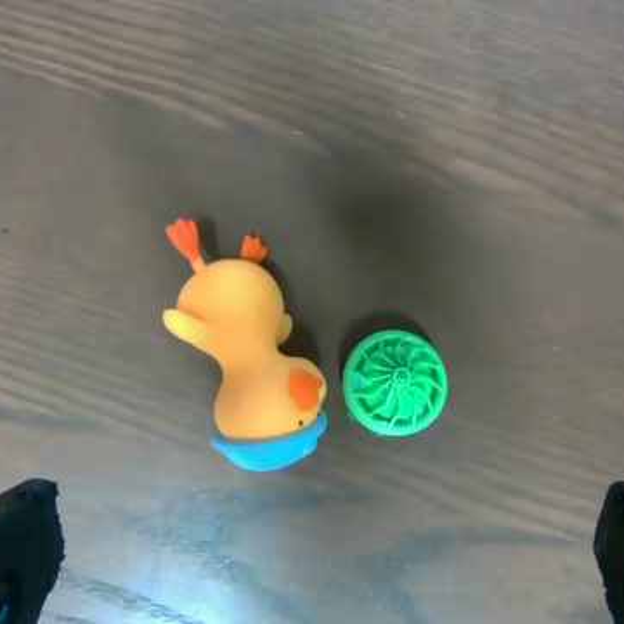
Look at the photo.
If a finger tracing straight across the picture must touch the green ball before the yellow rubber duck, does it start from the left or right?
Right

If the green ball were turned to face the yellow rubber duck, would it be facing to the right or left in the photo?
Left

